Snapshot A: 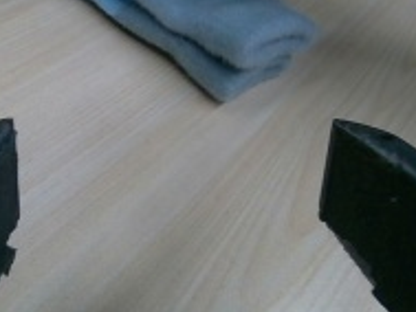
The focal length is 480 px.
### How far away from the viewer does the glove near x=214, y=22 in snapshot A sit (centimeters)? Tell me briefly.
Approximately 20.2 centimetres.

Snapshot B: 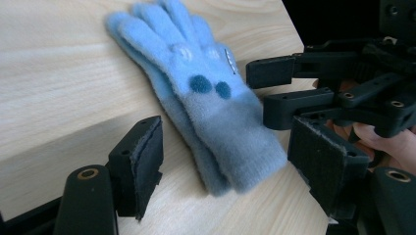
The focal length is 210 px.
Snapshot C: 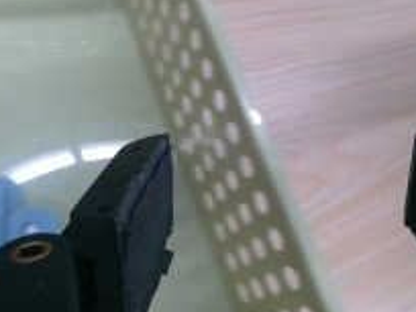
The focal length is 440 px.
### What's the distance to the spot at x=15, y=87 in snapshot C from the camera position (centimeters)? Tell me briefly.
About 23.4 centimetres from the camera.

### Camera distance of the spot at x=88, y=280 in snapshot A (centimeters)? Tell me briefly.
Roughly 14.6 centimetres.

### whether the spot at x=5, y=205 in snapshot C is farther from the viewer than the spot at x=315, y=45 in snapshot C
No

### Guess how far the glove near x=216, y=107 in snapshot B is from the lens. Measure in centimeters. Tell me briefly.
Approximately 12.4 centimetres.

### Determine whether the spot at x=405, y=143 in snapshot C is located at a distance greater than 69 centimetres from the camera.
No

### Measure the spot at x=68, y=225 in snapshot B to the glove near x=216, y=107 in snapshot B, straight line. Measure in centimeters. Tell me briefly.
That's roughly 9.0 centimetres.

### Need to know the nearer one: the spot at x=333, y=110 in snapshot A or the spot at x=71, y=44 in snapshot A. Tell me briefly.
The spot at x=71, y=44 in snapshot A is the nearer one.

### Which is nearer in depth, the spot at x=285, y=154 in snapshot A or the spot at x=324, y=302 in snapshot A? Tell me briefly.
Should be the spot at x=324, y=302 in snapshot A.

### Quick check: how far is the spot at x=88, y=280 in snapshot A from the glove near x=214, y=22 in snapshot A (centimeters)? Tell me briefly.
Roughly 11.7 centimetres.

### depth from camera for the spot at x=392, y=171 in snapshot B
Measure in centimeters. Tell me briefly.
The depth is 6.2 centimetres.

